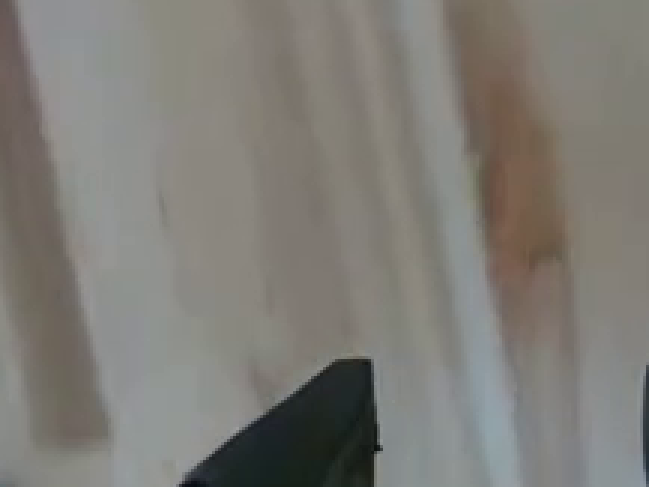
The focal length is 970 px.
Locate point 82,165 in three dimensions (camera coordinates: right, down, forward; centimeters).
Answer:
(-4.8, -1.6, 20.1)

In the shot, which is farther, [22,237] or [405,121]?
[22,237]

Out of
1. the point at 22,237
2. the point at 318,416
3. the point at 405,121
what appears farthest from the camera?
the point at 22,237

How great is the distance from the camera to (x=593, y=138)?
16.3cm

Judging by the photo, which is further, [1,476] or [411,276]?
[1,476]

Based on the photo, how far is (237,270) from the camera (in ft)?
0.634

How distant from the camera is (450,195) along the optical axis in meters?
0.175

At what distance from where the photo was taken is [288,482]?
75mm

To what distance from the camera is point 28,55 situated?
0.200 m

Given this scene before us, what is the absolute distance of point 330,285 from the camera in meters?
0.187

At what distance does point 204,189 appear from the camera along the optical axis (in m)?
0.192

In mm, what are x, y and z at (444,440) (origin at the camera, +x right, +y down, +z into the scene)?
(23, 38, 185)

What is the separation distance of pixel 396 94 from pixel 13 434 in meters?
0.115

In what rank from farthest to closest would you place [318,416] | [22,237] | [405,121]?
[22,237] → [405,121] → [318,416]

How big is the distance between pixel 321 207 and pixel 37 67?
0.065 meters

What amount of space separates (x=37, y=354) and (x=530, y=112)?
4.61 inches

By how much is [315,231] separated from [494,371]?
0.043 metres

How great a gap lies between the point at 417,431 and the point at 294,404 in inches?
3.85

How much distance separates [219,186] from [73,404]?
60 millimetres

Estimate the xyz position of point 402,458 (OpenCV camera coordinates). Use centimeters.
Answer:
(1.6, 4.2, 18.8)

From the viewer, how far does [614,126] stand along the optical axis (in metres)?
0.162

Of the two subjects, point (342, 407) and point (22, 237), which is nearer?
point (342, 407)

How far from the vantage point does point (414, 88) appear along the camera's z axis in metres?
0.173
